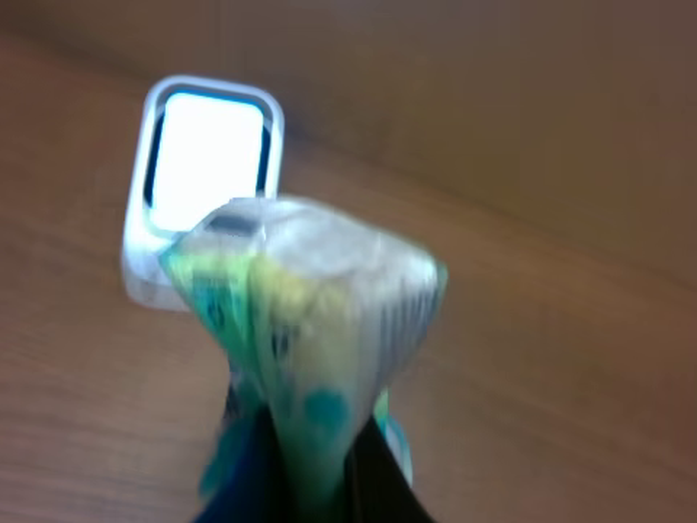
So how far away from us is point (314, 119) in this picture? Answer in a sentence.
Measured from the camera, point (314, 119) is 15.8 inches away.

Range to point (275, 58)? Answer in a sentence.
The range from the camera to point (275, 58) is 14.3 inches.

Find the distance between point (160, 435) and the camera. Answer in a sentence.
The distance from the camera to point (160, 435) is 11.1 inches.

Tell me if point (41, 308) is farther away than point (363, 176).
no

What's the straight distance from point (363, 176) over to point (275, 58)? Answer in a sentence.
Going straight from point (363, 176) to point (275, 58) covers 4.5 inches.

What is the distance between the camera and point (140, 326)? Answer in a sentence.
The scene depth at point (140, 326) is 12.0 inches.

